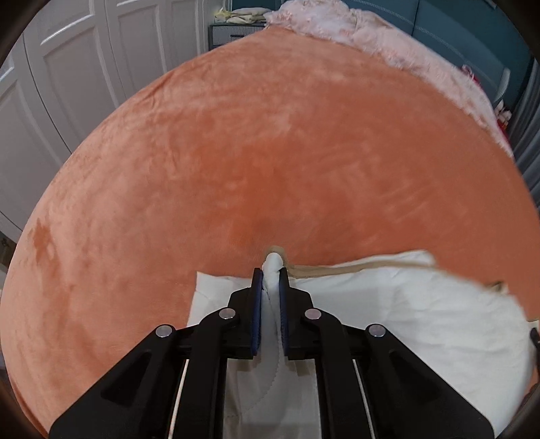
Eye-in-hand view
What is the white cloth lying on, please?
A smooth orange-brown surface
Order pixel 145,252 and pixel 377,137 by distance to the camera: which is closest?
Pixel 145,252.
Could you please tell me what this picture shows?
A black two-fingered gripper is over a crumpled white cloth that lies on a large orange-brown surface.
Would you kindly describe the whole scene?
A black gripper with visible screws reaches in from the bottom of the view, with white fabric bunched up at its fingertips. The fabric lies on a broad orange-brown surface with a pale, fluffy-looking strip along its far right edge. White panelled doors stand in the background on the left, and something dark teal is behind the surface on the right.
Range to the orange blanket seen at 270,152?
23.0 centimeters.
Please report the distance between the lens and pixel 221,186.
19.8 centimeters.
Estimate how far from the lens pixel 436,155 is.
29.4 centimeters.
